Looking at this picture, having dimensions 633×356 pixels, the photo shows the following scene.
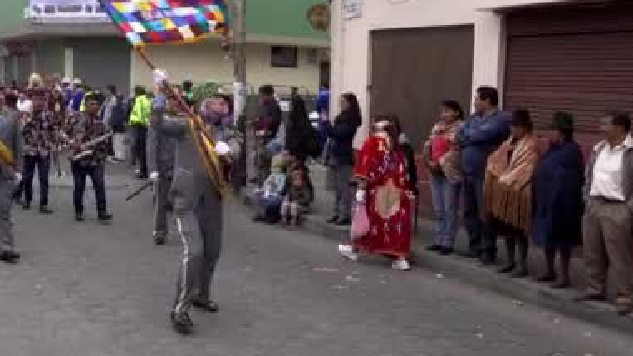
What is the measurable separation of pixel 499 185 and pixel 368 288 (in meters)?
1.60

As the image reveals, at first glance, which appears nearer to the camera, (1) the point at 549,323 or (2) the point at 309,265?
(1) the point at 549,323

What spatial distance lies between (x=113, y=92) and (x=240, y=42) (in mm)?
6004

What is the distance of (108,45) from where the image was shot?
2856cm

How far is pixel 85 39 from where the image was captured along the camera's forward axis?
28420 mm

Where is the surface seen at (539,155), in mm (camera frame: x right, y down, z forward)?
(2082, -211, 7966)

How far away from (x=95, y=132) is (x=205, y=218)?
4786 mm

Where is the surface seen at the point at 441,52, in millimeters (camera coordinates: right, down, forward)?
(1604, -1622, 10871)

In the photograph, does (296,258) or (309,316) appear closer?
(309,316)

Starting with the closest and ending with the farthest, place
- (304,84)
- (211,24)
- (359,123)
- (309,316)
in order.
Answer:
1. (309,316)
2. (211,24)
3. (359,123)
4. (304,84)

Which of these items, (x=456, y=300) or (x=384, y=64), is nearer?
(x=456, y=300)

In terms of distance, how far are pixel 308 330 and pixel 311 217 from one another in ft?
15.9

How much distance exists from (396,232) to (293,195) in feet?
8.79

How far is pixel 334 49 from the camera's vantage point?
518 inches

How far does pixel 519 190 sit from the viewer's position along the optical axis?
788 centimetres

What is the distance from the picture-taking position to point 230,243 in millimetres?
9750

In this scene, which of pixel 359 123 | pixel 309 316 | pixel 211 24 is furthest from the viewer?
pixel 359 123

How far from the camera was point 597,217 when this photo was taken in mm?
7071

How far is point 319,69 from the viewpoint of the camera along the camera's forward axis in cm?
3181

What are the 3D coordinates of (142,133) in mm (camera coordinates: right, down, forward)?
(-3228, -815, 15212)

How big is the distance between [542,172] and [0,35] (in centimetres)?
2786

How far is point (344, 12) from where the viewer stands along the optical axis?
12.7 meters

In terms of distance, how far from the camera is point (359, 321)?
22.1 feet
